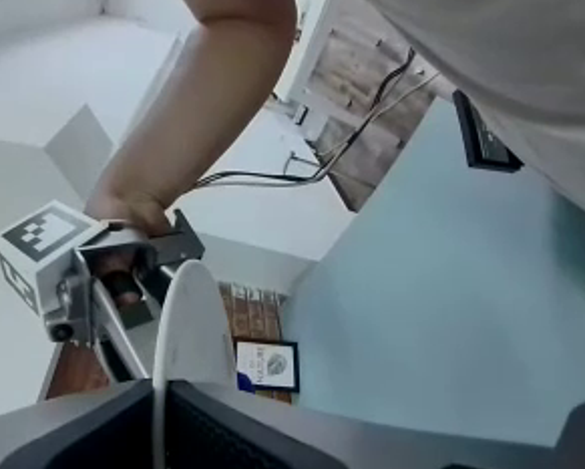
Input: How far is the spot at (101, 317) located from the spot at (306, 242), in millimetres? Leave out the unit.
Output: 1007
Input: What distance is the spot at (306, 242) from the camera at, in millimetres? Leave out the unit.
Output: 1166
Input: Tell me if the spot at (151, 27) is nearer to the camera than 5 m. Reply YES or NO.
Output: YES.
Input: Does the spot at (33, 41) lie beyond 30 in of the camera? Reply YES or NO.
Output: YES.
